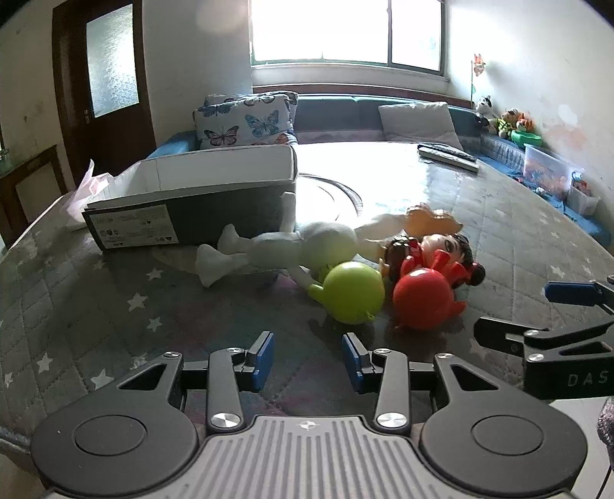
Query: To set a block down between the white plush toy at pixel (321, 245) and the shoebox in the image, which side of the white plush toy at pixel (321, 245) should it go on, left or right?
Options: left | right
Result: left
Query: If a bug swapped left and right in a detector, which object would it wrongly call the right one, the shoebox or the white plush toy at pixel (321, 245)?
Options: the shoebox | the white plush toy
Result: the shoebox
